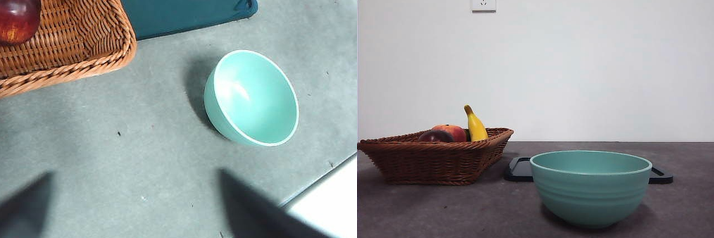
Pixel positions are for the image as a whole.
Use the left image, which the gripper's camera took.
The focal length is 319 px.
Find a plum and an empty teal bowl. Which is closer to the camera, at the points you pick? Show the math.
Plum: pixel (7, 10), depth ≈ 28.1 cm
Empty teal bowl: pixel (251, 97), depth ≈ 43.8 cm
Compare the depths: 28.1 < 43.8
Answer: plum
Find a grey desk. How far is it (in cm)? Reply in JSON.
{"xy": [118, 165], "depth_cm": 33.8}
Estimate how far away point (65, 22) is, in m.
0.36
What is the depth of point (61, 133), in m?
0.33
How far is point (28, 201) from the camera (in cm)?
9.6
